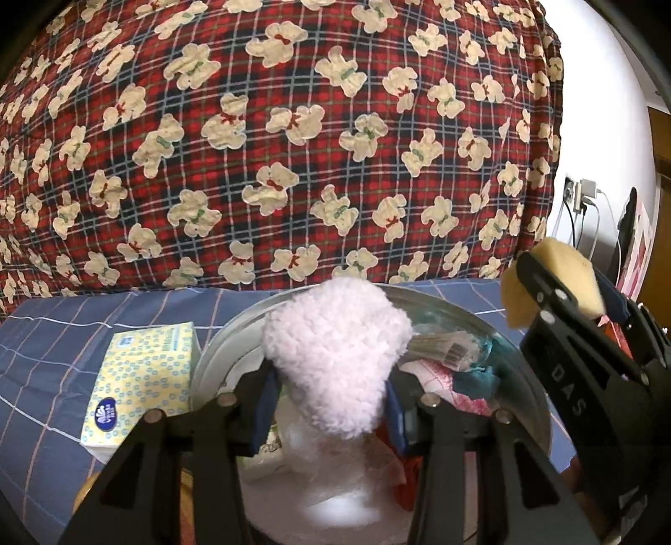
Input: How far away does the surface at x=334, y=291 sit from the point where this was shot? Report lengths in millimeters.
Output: 118 millimeters
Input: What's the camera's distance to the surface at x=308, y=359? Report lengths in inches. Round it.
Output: 4 inches
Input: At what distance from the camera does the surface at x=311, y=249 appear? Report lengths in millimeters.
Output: 390 millimeters
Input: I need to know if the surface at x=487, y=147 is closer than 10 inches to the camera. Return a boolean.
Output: false
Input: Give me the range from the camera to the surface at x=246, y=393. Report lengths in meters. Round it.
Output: 0.08 meters
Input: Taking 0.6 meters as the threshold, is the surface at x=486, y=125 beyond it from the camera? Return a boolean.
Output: false
